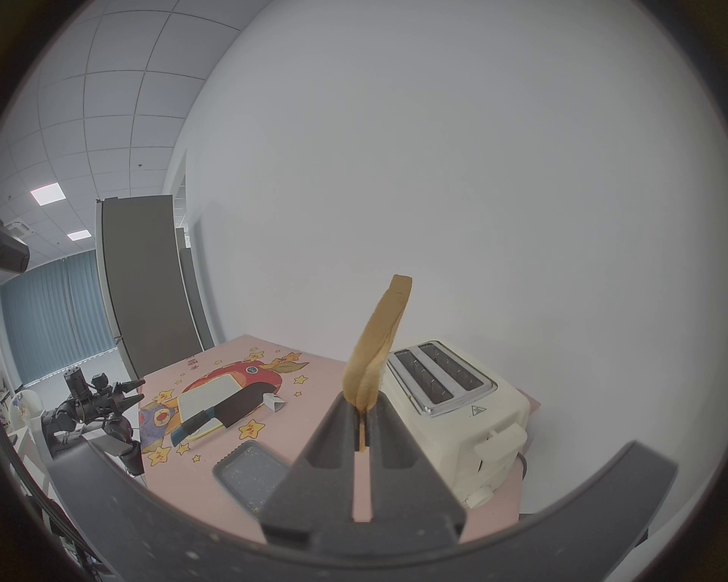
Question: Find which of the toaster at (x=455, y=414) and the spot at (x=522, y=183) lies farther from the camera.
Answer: The more distant is the spot at (x=522, y=183).

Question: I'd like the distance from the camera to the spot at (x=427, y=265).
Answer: It's roughly 40.2 cm from the lens.

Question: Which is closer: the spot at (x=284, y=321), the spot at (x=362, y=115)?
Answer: The spot at (x=362, y=115) is the nearer one.

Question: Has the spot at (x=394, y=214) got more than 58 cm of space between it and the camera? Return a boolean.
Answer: False

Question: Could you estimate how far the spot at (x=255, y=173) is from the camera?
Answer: Looks like 64.8 cm.

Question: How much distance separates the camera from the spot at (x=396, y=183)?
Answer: Roughly 39.6 cm.

